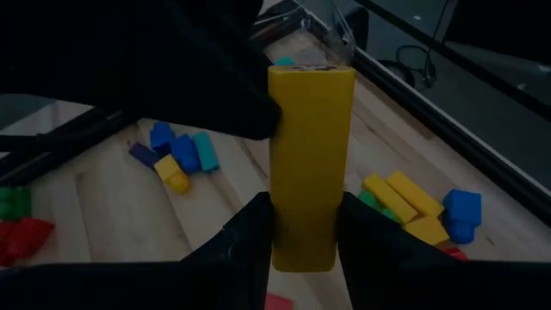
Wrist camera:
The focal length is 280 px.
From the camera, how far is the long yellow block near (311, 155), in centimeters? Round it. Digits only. 8
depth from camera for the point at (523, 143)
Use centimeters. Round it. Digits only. 127
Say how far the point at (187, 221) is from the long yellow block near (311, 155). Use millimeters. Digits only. 373
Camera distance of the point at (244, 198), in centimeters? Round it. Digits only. 42
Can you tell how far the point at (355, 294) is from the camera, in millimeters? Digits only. 82
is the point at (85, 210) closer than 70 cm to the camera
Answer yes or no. yes
